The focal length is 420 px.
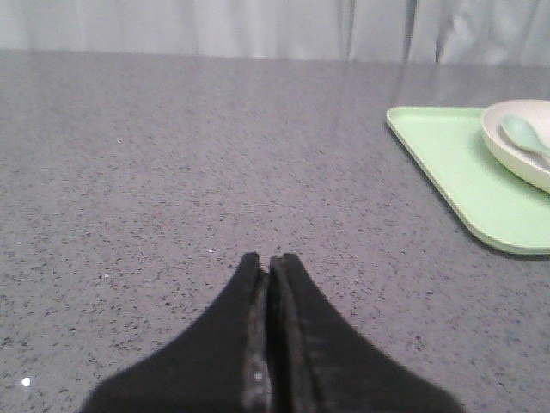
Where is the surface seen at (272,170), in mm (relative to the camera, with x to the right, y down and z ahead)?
(-3, -16, 411)

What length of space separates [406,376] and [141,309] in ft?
0.73

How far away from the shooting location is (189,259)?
0.30 meters

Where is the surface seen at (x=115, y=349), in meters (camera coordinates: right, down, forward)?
(-0.089, 0.090, 0.235)

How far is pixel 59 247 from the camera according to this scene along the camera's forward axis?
0.30 m

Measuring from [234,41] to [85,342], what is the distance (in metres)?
0.58

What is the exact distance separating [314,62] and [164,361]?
2.339ft

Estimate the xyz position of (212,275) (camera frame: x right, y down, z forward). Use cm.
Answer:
(-4.3, 6.0, 28.6)

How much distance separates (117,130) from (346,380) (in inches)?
17.89

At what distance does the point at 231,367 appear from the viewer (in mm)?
63

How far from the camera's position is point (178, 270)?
0.29 meters

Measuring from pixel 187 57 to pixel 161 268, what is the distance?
50.8 cm

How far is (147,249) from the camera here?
305mm

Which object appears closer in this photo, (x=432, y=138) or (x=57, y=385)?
(x=57, y=385)

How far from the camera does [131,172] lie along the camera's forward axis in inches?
15.51

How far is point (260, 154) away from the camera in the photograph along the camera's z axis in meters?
0.44

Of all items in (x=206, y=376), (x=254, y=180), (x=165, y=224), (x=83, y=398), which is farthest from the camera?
(x=254, y=180)

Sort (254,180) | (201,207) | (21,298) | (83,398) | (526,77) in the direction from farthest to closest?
(526,77) → (254,180) → (201,207) → (21,298) → (83,398)

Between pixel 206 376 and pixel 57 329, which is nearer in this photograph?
pixel 206 376

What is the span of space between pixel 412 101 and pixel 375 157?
193 millimetres

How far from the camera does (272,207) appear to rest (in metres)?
0.36

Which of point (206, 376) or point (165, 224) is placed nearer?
point (206, 376)

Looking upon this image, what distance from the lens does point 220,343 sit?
0.07 meters
